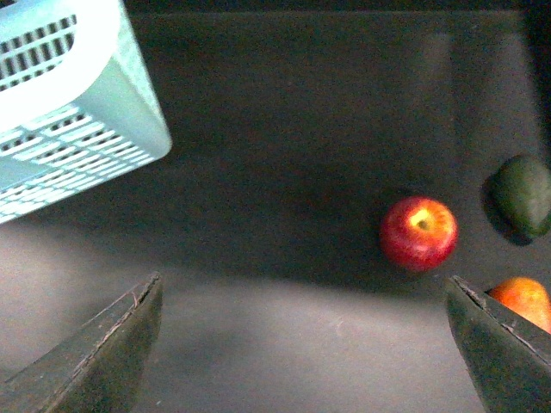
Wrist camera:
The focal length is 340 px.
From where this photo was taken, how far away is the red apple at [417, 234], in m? 0.37 m
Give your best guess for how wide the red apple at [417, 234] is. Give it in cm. 8 cm
